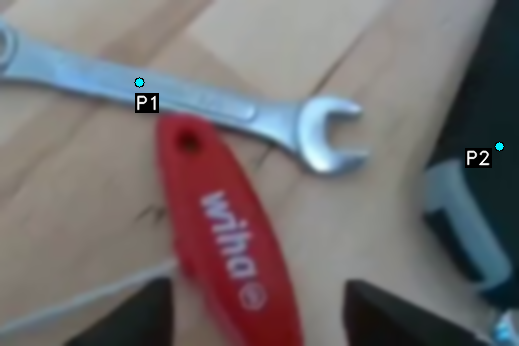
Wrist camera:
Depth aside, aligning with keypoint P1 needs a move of 1.4 in left and 1.8 in up.
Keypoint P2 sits 3.3 in from the gripper's fingertips.
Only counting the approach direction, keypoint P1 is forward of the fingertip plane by 2.0 in.
